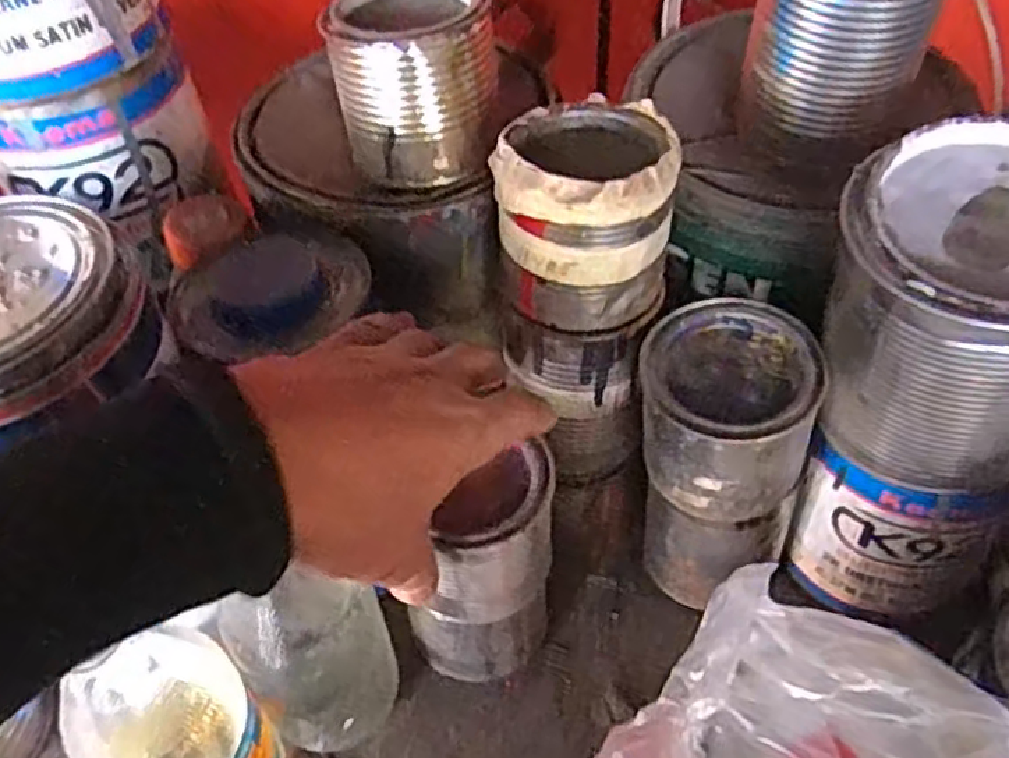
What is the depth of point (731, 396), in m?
0.357
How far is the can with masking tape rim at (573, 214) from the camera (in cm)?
37.1
